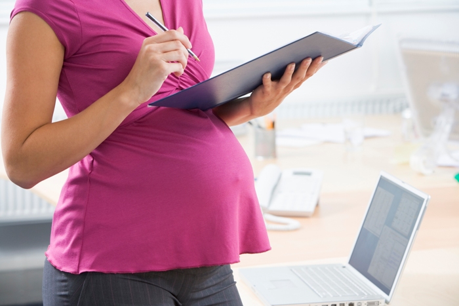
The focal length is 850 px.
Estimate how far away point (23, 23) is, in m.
1.380
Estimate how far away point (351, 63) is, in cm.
392.5
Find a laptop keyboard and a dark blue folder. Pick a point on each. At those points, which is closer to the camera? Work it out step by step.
Laptop keyboard: pixel (331, 281), depth ≈ 171.5 cm
Dark blue folder: pixel (255, 72), depth ≈ 148.1 cm
Comparison: 148.1 < 171.5
Closer to the camera: dark blue folder
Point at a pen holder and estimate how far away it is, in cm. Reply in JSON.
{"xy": [265, 143], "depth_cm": 266.9}
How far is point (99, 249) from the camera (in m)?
1.425
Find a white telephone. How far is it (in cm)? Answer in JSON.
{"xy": [288, 194], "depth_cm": 218.2}
